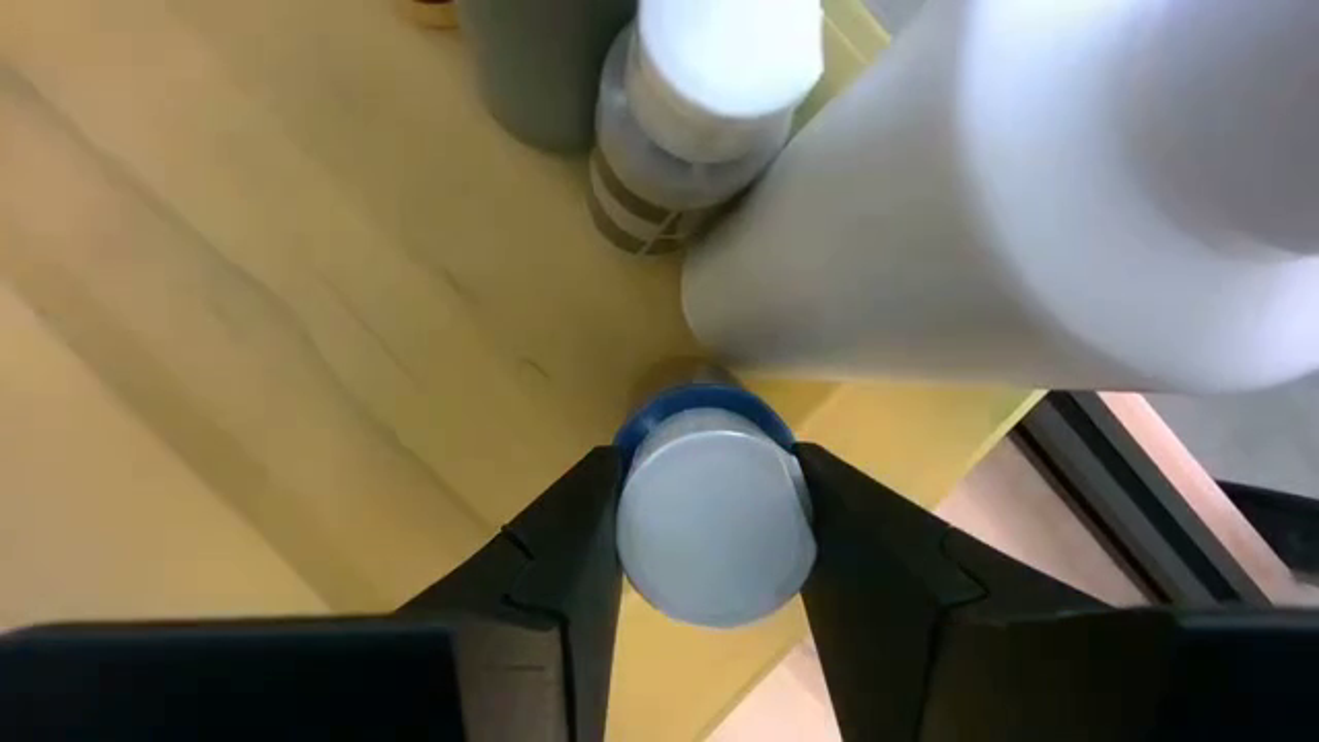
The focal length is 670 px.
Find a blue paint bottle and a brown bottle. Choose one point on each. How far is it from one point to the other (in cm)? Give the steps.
Blue paint bottle: pixel (709, 506), depth ≈ 8.8 cm
Brown bottle: pixel (691, 124), depth ≈ 9.3 cm
Difference across the image ≈ 5.2 cm
Depth difference = 9.3 - 8.8 = 0.5 cm
Straight-line distance = √(difference across the image² + depth difference²) = √(5.2² + 0.5²) = 5.2 cm
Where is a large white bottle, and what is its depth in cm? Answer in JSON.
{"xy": [1031, 207], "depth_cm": 5.2}
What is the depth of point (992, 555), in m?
0.068
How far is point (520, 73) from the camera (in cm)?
13.9
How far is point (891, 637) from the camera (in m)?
0.068
